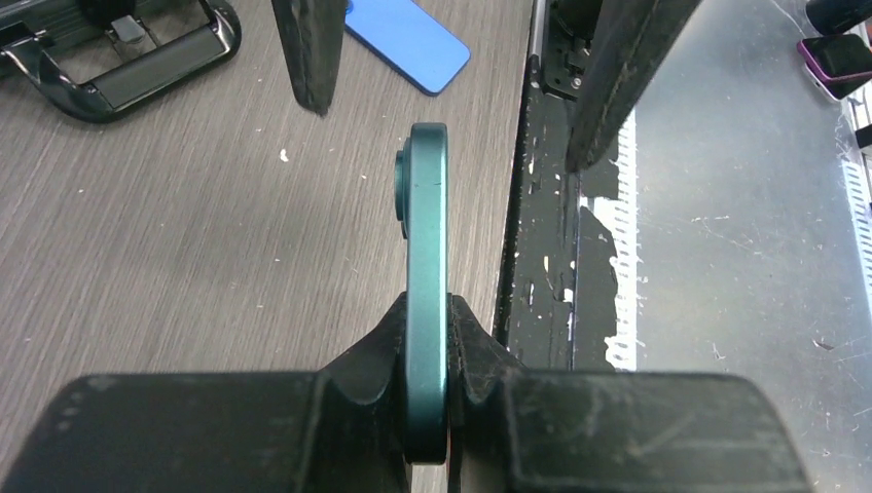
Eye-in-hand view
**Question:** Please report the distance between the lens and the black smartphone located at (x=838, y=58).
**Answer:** 24.8 inches

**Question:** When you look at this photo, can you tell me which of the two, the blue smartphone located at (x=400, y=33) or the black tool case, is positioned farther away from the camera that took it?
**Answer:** the blue smartphone

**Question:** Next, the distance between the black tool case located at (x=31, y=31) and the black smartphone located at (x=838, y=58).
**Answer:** 35.7 inches

